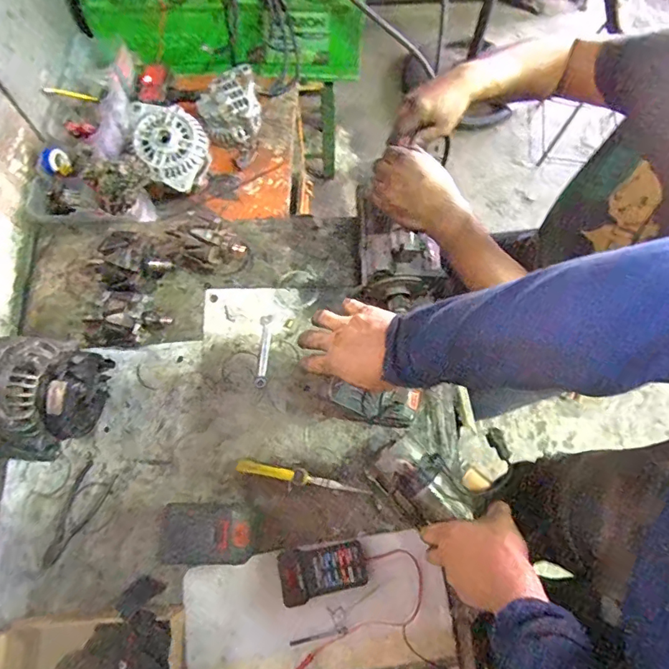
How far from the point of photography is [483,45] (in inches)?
67.94

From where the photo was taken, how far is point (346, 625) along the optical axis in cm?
64.6

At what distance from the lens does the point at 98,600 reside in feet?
2.240

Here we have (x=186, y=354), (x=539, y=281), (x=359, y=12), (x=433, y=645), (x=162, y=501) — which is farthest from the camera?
(x=359, y=12)

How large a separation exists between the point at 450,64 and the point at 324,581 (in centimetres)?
173.4

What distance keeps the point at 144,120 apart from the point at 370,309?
2.075 ft

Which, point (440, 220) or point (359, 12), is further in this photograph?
point (359, 12)

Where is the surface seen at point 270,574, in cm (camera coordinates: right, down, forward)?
(-9.0, 33.4, 65.9)

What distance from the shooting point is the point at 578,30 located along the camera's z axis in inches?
75.15

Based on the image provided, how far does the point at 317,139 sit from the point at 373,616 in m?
1.399

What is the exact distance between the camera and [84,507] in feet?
2.318

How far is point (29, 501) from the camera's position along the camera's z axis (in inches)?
28.15

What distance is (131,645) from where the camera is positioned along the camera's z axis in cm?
60.6

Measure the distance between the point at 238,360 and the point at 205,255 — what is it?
0.183 m

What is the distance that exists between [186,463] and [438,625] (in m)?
0.430

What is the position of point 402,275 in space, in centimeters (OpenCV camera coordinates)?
(10.3, -8.9, 71.9)

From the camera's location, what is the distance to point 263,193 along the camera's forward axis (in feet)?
3.227

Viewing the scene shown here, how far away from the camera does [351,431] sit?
2.461 feet

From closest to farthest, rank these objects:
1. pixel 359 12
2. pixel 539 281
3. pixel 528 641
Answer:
1. pixel 539 281
2. pixel 528 641
3. pixel 359 12

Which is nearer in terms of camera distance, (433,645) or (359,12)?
(433,645)

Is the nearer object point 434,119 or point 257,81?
point 434,119

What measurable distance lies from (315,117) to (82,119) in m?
0.814

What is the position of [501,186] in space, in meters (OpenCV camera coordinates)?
(0.545, -0.482, 1.542)
